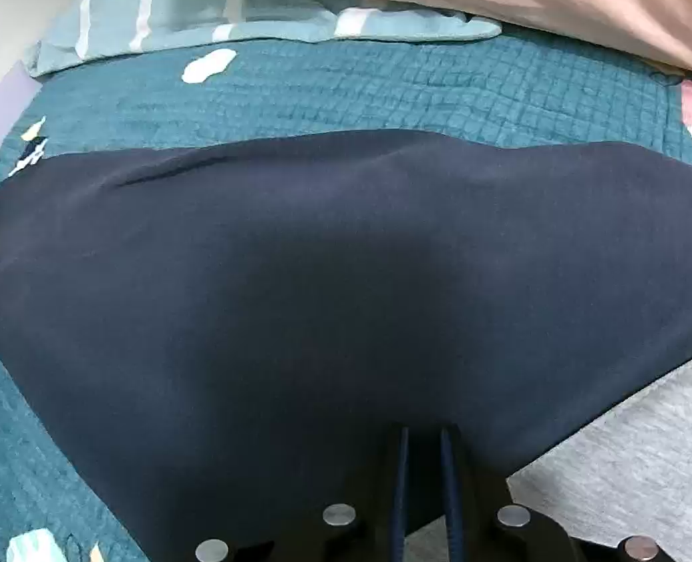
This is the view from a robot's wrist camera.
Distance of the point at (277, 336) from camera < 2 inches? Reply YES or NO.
NO
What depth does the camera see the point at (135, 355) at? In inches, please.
6.1 inches
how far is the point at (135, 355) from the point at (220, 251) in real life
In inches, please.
2.2 inches
